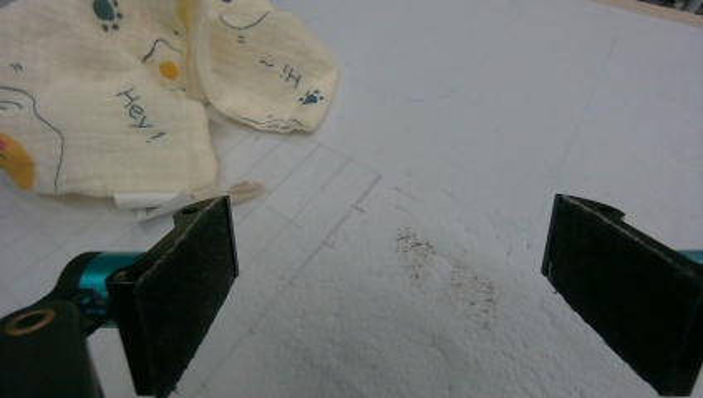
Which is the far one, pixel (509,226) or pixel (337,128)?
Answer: pixel (337,128)
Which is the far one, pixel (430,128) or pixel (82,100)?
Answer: pixel (430,128)
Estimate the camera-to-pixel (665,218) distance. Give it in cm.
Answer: 16.8 cm
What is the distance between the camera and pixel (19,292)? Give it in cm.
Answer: 14.9 cm
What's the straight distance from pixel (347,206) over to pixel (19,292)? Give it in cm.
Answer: 14.3 cm
